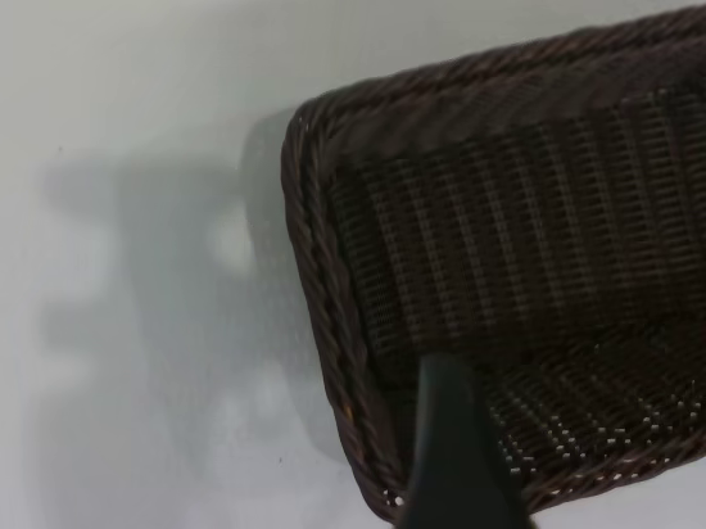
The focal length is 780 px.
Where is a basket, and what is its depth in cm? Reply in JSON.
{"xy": [496, 208], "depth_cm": 44.9}
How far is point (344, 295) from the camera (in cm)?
35.1
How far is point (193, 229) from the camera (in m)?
0.433
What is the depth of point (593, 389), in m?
0.408
